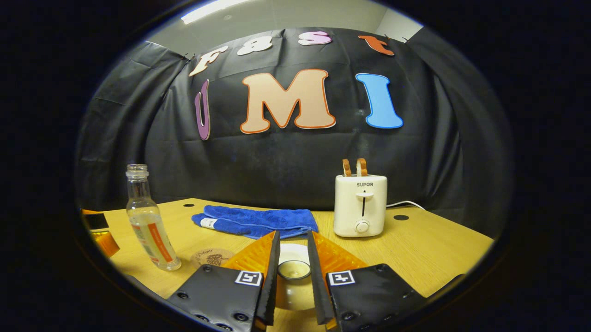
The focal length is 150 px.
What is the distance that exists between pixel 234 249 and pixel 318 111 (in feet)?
1.815

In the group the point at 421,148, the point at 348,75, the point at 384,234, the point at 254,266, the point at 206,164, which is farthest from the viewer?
the point at 206,164

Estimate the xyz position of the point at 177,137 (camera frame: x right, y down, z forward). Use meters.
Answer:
(-0.681, -0.214, 0.625)

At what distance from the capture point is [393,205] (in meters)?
0.492

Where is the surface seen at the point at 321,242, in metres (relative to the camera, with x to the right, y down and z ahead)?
(0.021, 0.069, 0.108)

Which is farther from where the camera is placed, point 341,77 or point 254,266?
point 341,77

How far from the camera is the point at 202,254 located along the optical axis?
0.202m

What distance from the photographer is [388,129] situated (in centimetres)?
46.3

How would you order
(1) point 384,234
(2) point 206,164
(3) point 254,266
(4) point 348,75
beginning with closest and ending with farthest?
1. (3) point 254,266
2. (1) point 384,234
3. (4) point 348,75
4. (2) point 206,164

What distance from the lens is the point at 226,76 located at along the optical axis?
0.554 metres

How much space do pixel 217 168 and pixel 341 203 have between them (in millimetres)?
565

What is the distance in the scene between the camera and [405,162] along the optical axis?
45.1cm

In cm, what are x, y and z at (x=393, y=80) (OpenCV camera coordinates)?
(44.7, -46.1, 43.9)

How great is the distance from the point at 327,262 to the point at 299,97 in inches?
22.76

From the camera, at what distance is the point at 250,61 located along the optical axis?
0.537 meters

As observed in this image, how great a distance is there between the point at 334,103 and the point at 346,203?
1.377 feet

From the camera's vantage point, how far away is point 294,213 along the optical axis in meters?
0.452

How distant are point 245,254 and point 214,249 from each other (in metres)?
0.235

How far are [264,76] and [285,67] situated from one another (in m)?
0.114

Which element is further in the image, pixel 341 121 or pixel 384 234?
pixel 341 121

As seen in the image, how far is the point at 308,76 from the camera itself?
0.495 m

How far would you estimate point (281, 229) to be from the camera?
1.108 feet
